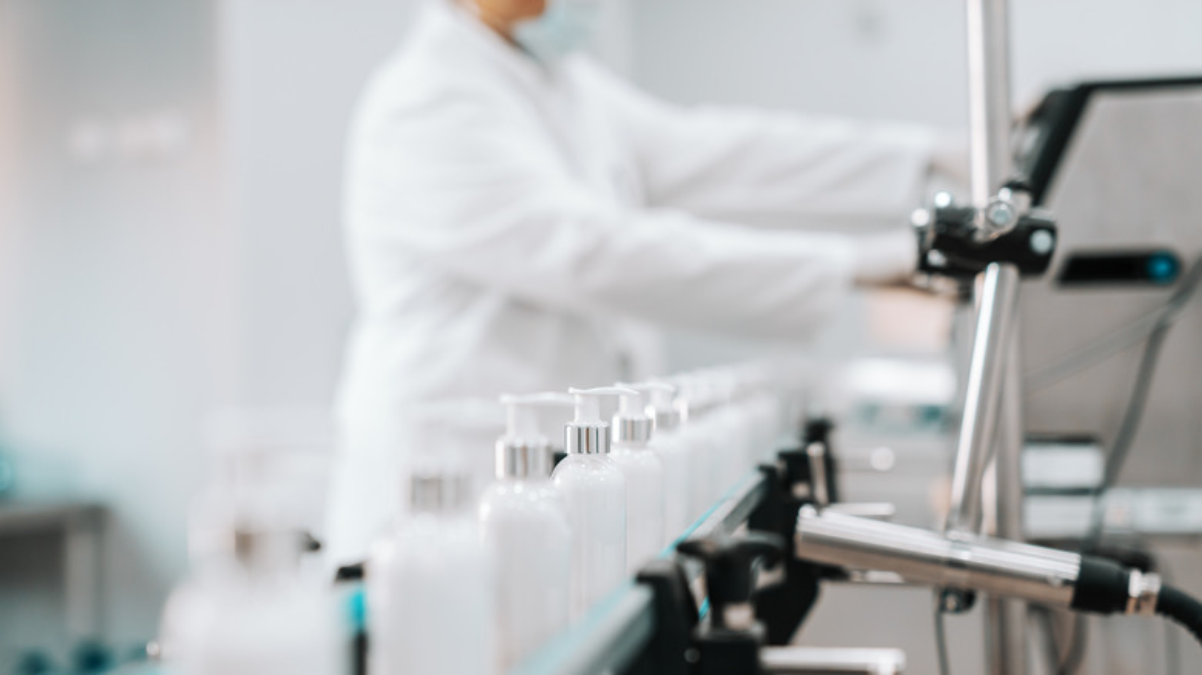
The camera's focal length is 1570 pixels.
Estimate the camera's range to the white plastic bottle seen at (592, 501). around 120.0cm
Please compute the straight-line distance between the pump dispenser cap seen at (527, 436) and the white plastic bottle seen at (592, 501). around 10.1cm
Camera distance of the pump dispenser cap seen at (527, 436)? around 112.8cm
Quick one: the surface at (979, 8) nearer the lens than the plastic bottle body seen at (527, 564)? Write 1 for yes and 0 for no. 0
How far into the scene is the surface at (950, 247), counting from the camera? around 163.7cm
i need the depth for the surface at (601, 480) around 120.4cm
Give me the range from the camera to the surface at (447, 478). around 100.5cm
